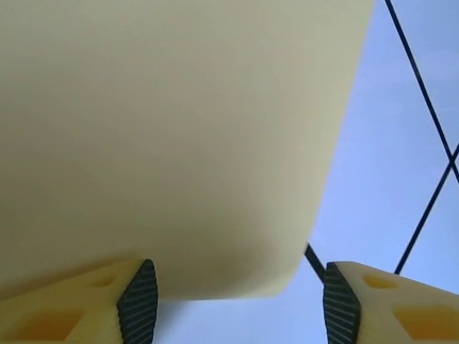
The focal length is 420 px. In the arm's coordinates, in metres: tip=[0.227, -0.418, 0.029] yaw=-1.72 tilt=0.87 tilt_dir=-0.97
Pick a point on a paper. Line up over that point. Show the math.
Paper: at (126, 61)
Going straight down, the gripper lands at: (190, 264)
Gap right in the image ≈ -0.020 m
Gap up in the image ≈ 0.051 m
Image right, in the arm's axes = (cos(yaw), sin(yaw)) = (cos(-1.72), sin(-1.72)) = (-0.149, -0.989)
Image up, in the arm's axes = (-sin(yaw), cos(yaw)) = (0.989, -0.149)
Move = gap right × image right + gap up × image up = -0.020 × (-0.149, -0.989) + 0.051 × (0.989, -0.149) = (0.053, 0.012) m
Goal = tip + move = (0.227, -0.418) + (0.053, 0.012) = (0.280, -0.406) m
Length of the move = √(0.053² + 0.012²) = 0.054 m
Already lined up (within 0.02 m)? 0.054 ≥ 0.02, so no
